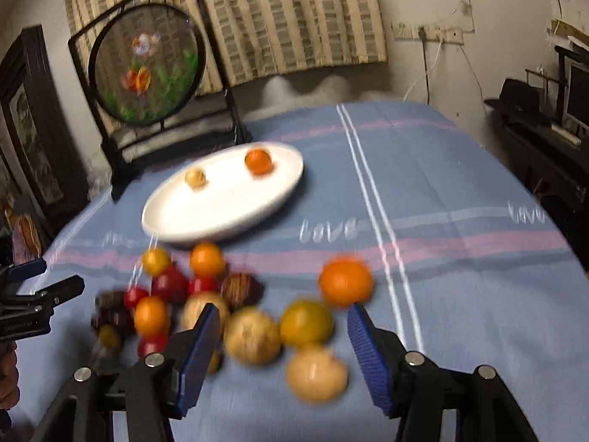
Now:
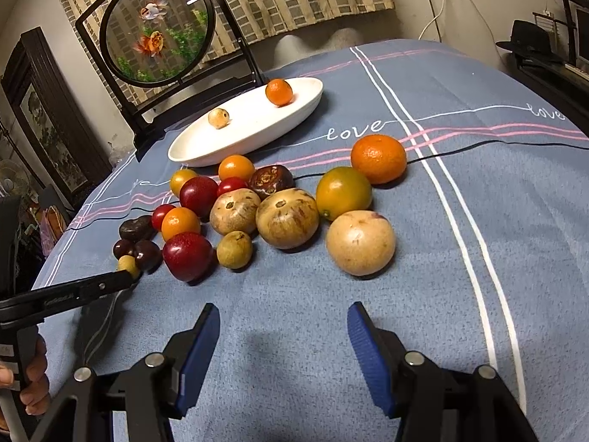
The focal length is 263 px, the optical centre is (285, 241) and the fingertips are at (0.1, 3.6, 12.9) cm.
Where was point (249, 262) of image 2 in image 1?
[217, 369]
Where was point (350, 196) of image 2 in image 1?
[312, 333]
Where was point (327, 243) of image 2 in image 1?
[287, 374]
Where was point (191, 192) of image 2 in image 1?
[163, 287]
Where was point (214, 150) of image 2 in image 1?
[188, 231]
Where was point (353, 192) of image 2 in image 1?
[315, 329]
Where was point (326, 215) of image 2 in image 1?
[288, 345]
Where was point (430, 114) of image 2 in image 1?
[407, 215]
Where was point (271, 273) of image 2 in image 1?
[236, 386]
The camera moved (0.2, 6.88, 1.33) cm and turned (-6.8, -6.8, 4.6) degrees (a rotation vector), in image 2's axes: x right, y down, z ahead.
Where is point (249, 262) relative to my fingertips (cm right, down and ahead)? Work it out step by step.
In image 1: (217, 369)
Lens distortion: too large to triangulate
Depth ≈ 19.5 cm
Right of the camera = (x - centre x) · depth / focal length = (249 - 285) · 19.5 / 263 = -2.7 cm
Down from the camera = (y - centre y) · depth / focal length = (262 - 241) · 19.5 / 263 = 1.6 cm
Offset = (right, down, depth) - fingertips = (-2.7, 1.6, 19.5) - (0.1, 3.6, 12.9) = (-2.8, -2.0, 6.6) cm
If I closed now, would that point be between the fingertips? no
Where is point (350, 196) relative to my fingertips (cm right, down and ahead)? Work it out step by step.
In image 1: (312, 333)
Lens distortion: small
With the camera's turn undone = (312, 333) rotated by (6.8, 6.8, -4.6) degrees = (349, 297)
Disparity in y = 297 - 196 = 101 px
Pixels from centre = 297 - 241 = 56 px
Depth = (focal length · move down - pixels from centre · move ahead) / disparity = (263 · 6.88 - 56 · 1.33) / 101 = (1809.44 - 74.48) / 101 = 1734.96 / 101 = 17.2 cm
Right of the camera ≈ 4.4 cm
Down from the camera ≈ -3.0 cm
Offset = (right, down, depth) - fingertips = (4.4, -3.0, 17.2) - (0.1, 3.6, 12.9) = (4.3, -6.6, 4.3) cm
If I closed now, would that point be between the fingertips? no
